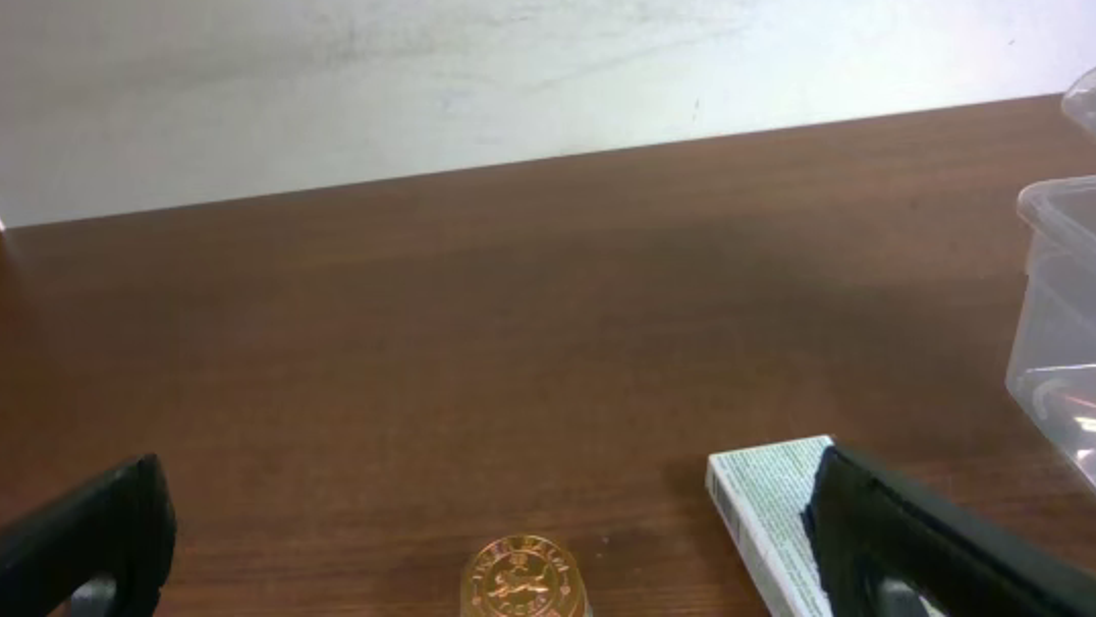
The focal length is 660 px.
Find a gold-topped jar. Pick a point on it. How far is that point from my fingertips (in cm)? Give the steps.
Where the fingertips would meet: pixel (491, 486), depth ≈ 9.5 cm
Gold-topped jar: pixel (524, 583), depth ≈ 20.5 cm
Forward = object depth − fingertip depth = 20.5 − 9.5 = 11.0 cm
Right of the fingertips ≈ 0.9 cm
Down from the fingertips ≈ 6.9 cm
Total distance = √(forward² + right² + down²) = √(11.0² + 0.9² + 6.9²) = 13.0 cm
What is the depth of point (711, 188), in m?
0.522
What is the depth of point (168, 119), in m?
0.607
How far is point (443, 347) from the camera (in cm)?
39.8
